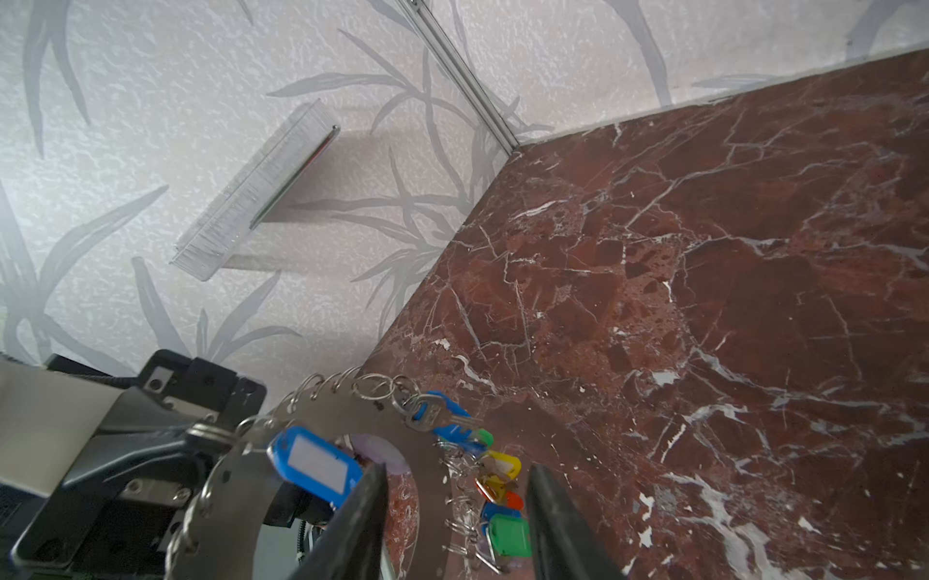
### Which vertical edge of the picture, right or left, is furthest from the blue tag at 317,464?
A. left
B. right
B

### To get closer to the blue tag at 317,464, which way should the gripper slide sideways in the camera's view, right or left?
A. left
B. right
A

